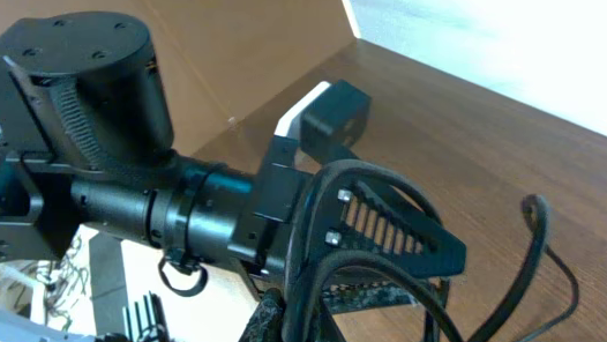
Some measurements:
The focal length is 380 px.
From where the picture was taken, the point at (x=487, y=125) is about 66 centimeters away.
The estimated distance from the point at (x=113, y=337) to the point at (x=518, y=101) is 74 centimeters.
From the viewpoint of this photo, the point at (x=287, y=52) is 97 centimeters away.
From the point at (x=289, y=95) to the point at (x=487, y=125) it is 50 centimeters.
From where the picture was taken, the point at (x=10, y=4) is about 67 centimeters away.
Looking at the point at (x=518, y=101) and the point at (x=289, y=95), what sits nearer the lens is the point at (x=518, y=101).
